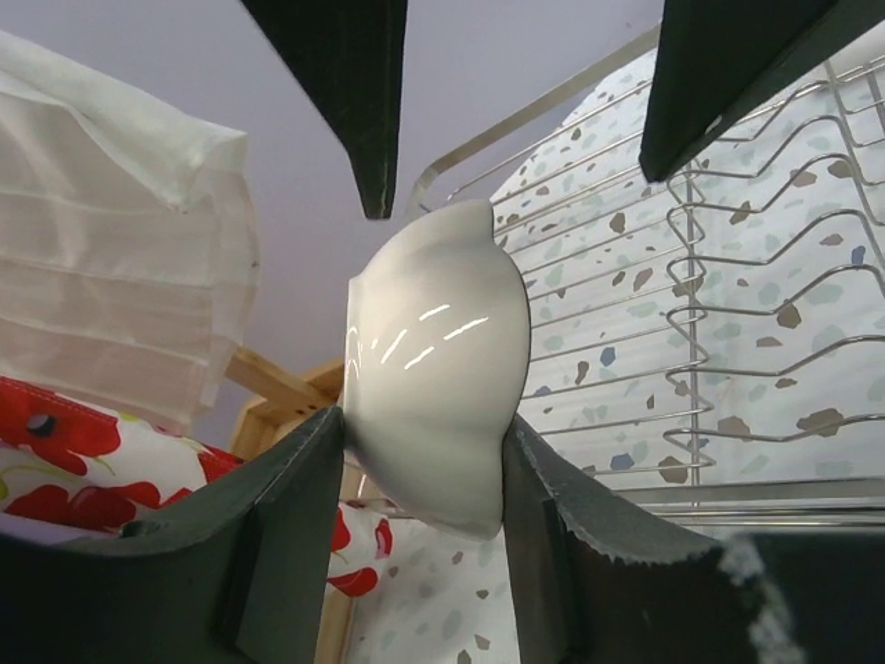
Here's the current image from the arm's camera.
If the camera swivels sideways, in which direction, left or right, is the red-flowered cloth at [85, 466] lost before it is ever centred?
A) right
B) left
A
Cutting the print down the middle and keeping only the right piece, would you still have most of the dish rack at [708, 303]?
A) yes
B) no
A
